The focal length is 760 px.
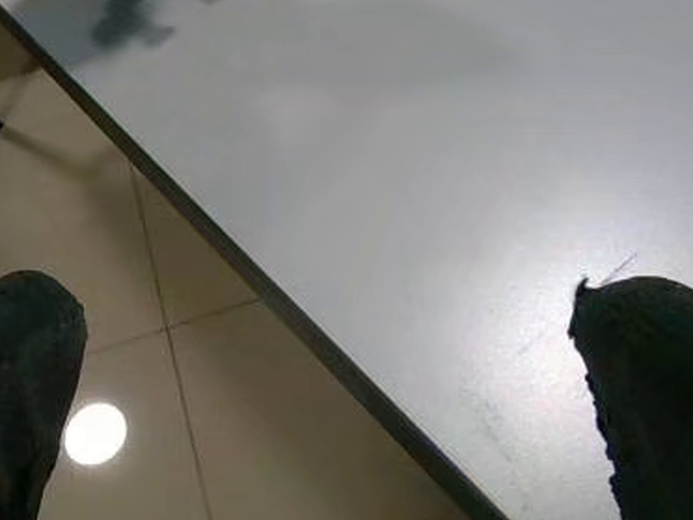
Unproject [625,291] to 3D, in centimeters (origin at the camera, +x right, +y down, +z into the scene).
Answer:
(3.3, 0.4, 9.4)

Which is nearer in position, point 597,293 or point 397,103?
point 597,293

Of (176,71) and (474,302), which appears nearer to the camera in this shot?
(474,302)

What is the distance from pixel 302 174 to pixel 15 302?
164mm

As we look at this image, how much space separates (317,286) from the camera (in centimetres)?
21.7

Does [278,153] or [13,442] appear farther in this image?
[278,153]

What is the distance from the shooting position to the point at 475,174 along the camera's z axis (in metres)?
0.233

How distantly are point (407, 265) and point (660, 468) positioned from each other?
0.137 meters

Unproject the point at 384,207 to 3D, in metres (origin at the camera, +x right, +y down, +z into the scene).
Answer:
(0.011, -0.016, 0.231)

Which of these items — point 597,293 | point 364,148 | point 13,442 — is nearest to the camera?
point 13,442

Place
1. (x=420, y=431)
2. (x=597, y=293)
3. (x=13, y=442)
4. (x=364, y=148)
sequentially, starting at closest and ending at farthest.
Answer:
(x=13, y=442), (x=597, y=293), (x=420, y=431), (x=364, y=148)

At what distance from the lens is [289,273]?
0.221 m

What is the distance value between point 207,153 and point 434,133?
7.6cm

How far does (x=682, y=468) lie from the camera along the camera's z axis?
78mm

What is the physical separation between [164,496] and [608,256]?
0.774m

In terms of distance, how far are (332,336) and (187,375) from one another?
0.788m

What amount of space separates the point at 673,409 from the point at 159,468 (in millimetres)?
881

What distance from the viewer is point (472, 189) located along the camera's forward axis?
0.230 m

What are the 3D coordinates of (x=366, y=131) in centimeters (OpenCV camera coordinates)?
(0.6, -4.2, 25.1)

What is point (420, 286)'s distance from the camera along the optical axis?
8.36 inches

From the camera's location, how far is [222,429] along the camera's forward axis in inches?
35.93

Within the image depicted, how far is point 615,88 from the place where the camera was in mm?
246

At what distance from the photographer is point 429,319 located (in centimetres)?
20.6
